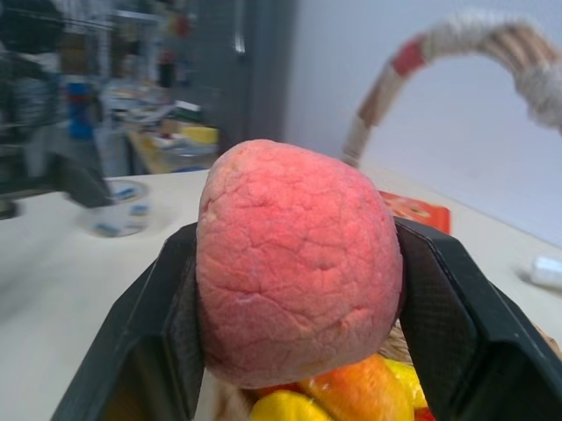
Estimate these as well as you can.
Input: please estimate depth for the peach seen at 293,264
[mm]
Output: around 64 mm
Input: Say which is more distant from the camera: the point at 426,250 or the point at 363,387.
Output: the point at 363,387
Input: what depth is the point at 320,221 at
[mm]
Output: around 68 mm
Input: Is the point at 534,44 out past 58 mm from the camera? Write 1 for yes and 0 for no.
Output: 1
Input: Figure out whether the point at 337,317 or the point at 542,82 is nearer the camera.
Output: the point at 337,317
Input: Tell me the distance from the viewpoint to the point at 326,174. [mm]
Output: around 75 mm
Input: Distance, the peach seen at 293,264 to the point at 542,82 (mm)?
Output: around 132 mm
